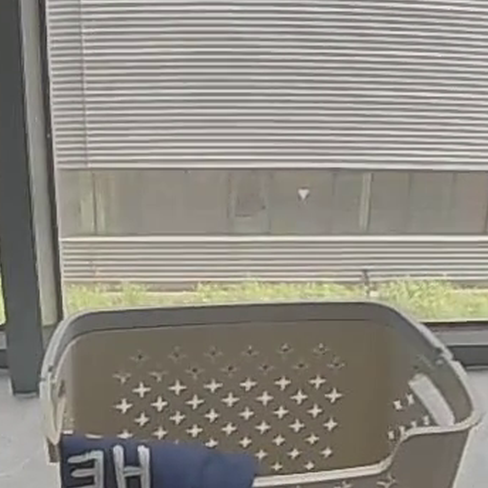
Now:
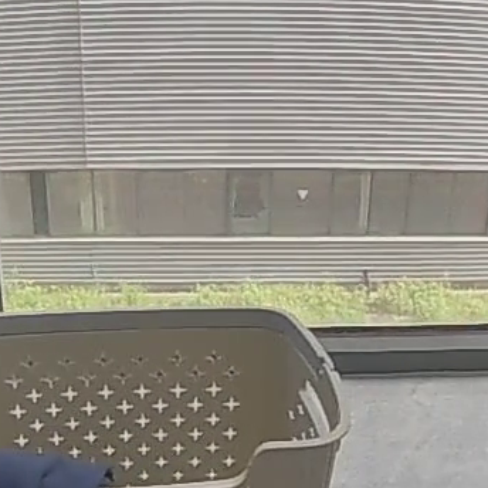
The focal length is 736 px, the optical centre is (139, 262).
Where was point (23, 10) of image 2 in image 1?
[95, 6]
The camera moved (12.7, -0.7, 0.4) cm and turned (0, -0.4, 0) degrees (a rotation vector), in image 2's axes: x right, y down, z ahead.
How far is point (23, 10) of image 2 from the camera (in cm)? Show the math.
Match in image 1: (95, 6)
Lens distortion: too large to triangulate
Depth ≈ 116.3 cm
